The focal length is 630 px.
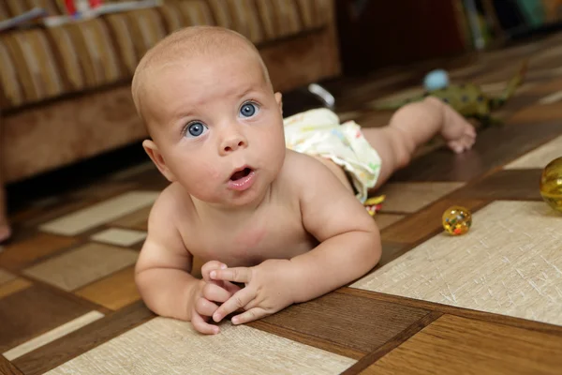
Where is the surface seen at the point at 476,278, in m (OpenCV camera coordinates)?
(0.19, 0.09, 0.60)

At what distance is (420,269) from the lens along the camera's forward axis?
661mm

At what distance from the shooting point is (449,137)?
1162 millimetres

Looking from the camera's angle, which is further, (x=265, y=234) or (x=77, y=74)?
(x=77, y=74)

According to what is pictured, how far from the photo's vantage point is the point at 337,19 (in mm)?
3777

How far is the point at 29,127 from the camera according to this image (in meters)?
1.72

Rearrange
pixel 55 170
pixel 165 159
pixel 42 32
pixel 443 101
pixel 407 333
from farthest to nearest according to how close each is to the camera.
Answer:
pixel 55 170, pixel 42 32, pixel 443 101, pixel 165 159, pixel 407 333

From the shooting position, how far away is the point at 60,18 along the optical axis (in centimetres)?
209

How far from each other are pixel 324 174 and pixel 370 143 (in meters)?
0.27

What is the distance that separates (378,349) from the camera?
52 cm

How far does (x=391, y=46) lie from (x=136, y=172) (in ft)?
6.77

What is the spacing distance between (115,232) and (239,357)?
716 millimetres

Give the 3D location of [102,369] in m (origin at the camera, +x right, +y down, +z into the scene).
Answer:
(-0.18, 0.18, 0.62)

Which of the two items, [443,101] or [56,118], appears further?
[56,118]

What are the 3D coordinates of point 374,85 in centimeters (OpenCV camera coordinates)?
(40, -44, 269)

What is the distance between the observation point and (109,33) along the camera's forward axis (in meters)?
1.84

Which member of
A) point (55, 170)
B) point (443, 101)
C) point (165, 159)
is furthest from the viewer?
point (55, 170)

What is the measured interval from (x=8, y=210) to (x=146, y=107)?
4.52 ft

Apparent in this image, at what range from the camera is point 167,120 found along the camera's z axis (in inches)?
24.6

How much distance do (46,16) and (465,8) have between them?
90.4 inches

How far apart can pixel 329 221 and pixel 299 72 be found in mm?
1693

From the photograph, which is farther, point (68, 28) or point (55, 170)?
point (55, 170)

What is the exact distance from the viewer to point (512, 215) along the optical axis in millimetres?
752
